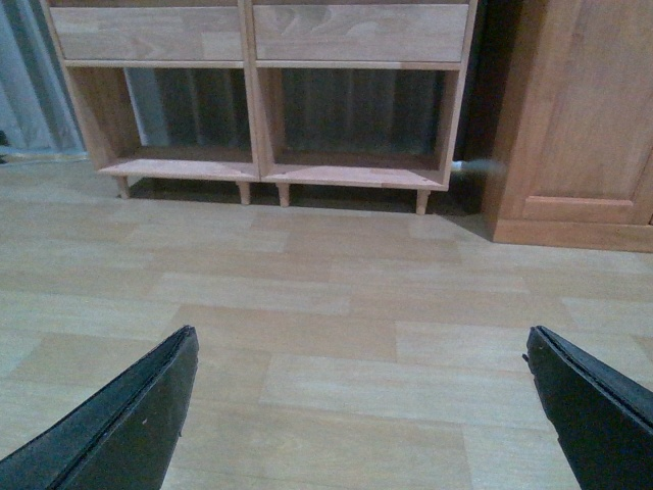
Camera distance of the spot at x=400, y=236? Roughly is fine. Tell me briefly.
In this image, the depth of the spot at x=400, y=236 is roughly 120 centimeters.

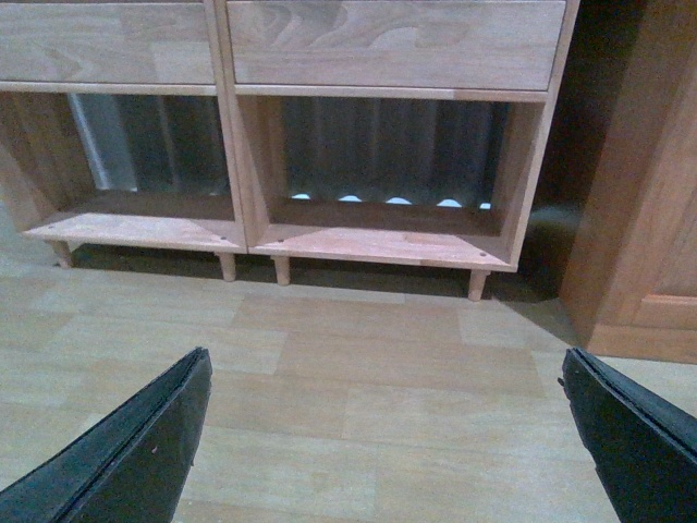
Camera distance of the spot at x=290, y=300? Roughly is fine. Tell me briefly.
In this image, the depth of the spot at x=290, y=300 is roughly 100 centimeters.

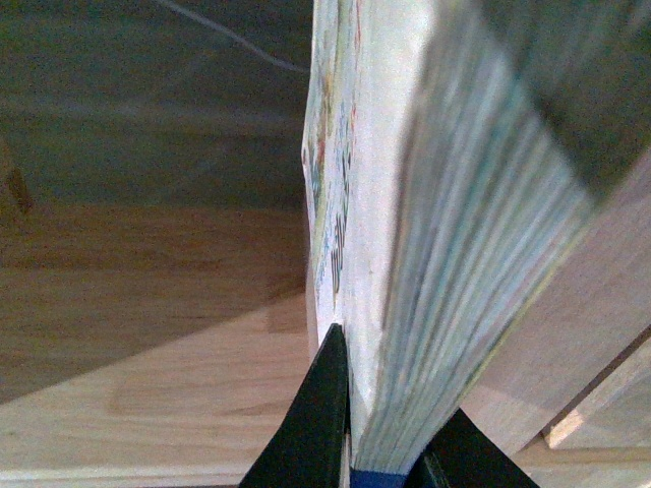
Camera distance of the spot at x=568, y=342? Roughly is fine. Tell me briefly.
In this image, the depth of the spot at x=568, y=342 is roughly 19 centimeters.

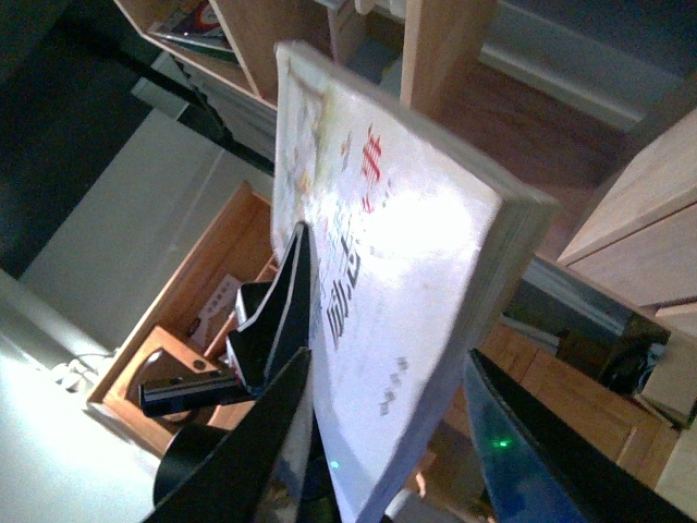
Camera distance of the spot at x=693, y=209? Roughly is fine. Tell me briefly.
In this image, the depth of the spot at x=693, y=209 is roughly 45 centimeters.

